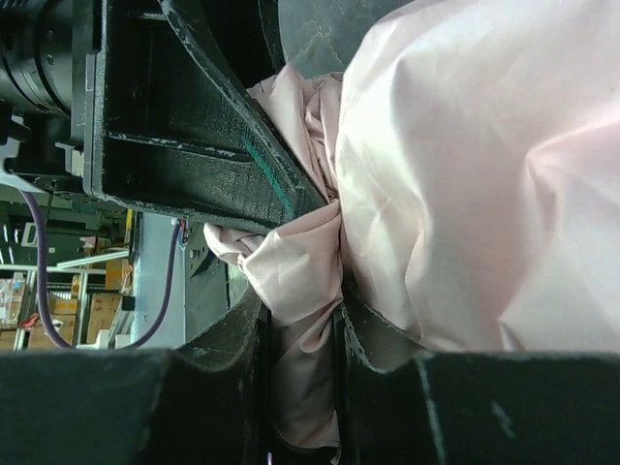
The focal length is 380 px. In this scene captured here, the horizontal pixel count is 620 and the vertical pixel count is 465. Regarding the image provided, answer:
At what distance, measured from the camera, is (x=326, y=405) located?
111 mm

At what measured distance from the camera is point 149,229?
706 millimetres

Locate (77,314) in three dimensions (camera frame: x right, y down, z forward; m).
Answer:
(-1.975, 0.688, 3.224)

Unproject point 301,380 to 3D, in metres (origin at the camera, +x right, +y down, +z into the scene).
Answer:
(-0.002, 0.041, 0.107)

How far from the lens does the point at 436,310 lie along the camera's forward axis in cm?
10.3

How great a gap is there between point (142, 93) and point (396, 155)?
8.8 centimetres

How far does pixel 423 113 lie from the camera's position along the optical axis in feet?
0.329

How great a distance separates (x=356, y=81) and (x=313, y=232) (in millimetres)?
46

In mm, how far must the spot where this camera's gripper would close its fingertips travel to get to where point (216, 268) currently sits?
199

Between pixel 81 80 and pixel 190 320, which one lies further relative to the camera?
pixel 190 320

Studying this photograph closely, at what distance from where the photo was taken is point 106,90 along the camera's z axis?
118 millimetres

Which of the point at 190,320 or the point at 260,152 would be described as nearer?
the point at 260,152

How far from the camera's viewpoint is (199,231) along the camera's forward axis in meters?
0.368

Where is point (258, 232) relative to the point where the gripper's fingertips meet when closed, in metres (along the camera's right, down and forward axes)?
(-0.015, -0.018, -0.022)

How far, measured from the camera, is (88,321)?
3166 millimetres

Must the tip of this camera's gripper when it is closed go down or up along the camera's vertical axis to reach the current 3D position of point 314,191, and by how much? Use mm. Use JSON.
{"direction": "up", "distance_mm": 30}

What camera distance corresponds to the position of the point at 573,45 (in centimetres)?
9.4

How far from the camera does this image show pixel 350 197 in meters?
0.109

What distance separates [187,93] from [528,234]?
11.2cm

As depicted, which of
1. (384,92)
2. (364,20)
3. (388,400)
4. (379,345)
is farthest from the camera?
(364,20)

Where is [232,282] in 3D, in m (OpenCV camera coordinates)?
(-0.060, 0.038, 0.299)

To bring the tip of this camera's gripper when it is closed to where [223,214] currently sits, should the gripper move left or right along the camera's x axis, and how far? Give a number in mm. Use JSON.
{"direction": "left", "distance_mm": 27}

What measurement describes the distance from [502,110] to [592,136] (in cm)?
2.2

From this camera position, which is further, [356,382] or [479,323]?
[479,323]

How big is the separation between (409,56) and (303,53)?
15.3cm

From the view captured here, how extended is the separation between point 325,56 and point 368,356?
0.188m

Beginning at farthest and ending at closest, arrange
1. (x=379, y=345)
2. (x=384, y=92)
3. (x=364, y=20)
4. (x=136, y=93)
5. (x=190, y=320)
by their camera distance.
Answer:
(x=190, y=320) > (x=364, y=20) > (x=136, y=93) > (x=384, y=92) > (x=379, y=345)
